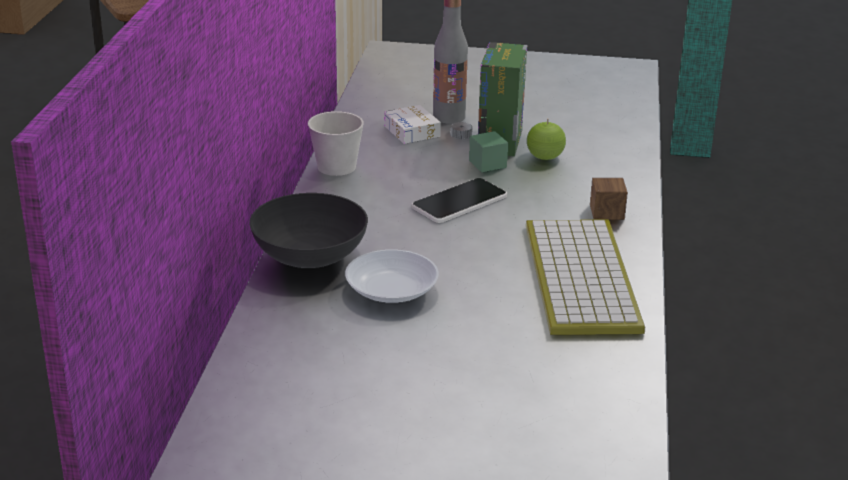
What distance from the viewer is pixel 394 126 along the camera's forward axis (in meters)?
2.303

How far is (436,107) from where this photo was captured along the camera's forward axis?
235.7 centimetres

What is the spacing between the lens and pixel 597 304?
1.810m

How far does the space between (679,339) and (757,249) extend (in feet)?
1.635

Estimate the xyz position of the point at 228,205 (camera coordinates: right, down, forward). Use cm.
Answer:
(-30.1, -5.3, 200.9)

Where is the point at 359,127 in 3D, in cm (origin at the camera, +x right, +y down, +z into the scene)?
(-10.6, -18.5, 214.7)

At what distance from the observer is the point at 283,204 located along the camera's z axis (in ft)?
6.514

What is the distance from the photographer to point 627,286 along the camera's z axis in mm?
1858

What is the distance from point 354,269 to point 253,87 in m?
0.402

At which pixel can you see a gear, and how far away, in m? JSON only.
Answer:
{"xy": [461, 130], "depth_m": 2.298}

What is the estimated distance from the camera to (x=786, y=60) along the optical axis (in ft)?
14.731

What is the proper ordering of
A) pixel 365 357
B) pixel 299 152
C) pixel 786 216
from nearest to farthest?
pixel 365 357 → pixel 299 152 → pixel 786 216

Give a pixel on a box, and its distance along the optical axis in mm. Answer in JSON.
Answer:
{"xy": [412, 124], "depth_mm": 2285}

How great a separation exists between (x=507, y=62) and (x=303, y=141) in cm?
50.0

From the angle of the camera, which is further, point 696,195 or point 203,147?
point 696,195

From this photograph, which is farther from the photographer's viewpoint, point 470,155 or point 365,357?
point 470,155

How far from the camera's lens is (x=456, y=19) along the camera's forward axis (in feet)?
7.477

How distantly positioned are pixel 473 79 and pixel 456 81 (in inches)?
8.78

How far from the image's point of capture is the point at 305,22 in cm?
243.1
